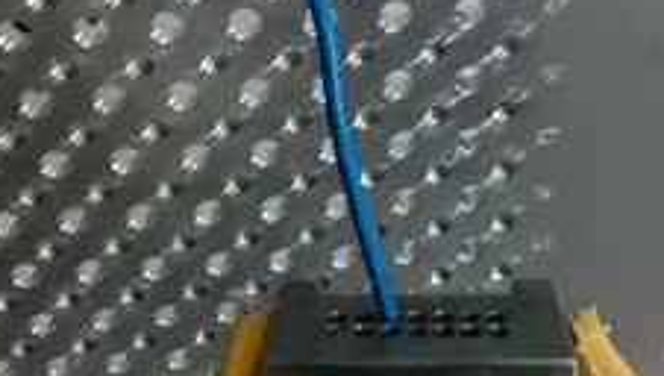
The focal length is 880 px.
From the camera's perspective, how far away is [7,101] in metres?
0.25

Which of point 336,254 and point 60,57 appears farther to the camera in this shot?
point 336,254

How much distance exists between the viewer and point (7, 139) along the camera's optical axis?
26.2 centimetres

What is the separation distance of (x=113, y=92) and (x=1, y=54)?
0.03m

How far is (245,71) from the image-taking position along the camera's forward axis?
0.24 meters

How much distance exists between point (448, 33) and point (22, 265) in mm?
150

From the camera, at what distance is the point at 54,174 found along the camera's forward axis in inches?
10.46

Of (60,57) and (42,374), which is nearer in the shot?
(60,57)

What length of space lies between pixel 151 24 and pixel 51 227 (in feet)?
0.25

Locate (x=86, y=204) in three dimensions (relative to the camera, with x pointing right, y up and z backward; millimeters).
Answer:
(-73, -5, -271)

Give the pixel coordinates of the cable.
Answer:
(342, 92)

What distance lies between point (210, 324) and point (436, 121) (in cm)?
10.5

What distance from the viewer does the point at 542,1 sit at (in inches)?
9.15

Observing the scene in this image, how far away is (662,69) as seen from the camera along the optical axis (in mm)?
242

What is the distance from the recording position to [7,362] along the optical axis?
308 mm

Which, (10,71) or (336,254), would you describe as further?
(336,254)

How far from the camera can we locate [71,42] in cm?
24.2

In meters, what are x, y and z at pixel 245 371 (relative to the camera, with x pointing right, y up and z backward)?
(-0.012, -0.026, -0.127)
